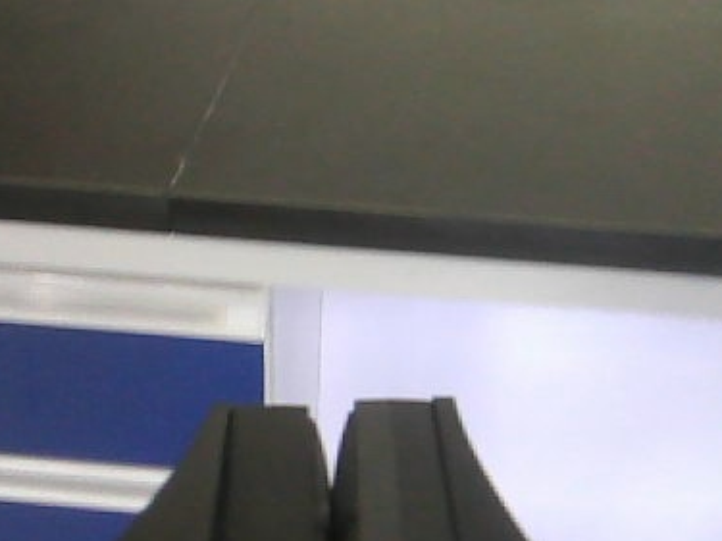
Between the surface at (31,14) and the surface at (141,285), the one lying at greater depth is the surface at (31,14).
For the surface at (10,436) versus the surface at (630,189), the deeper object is the surface at (10,436).
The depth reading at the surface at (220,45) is 63.1 cm.
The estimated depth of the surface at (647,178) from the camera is 50.2 cm.
